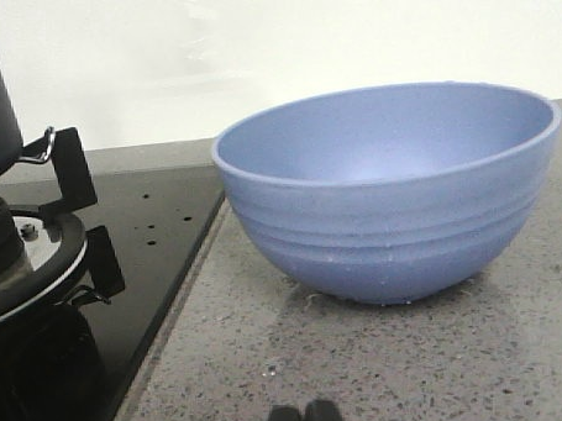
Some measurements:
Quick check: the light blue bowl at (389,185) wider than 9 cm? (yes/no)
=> Yes
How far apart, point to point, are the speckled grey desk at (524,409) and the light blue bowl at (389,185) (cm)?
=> About 8.9 cm
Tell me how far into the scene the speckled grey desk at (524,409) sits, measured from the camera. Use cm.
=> About 20.8 cm
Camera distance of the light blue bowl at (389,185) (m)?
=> About 0.204 m
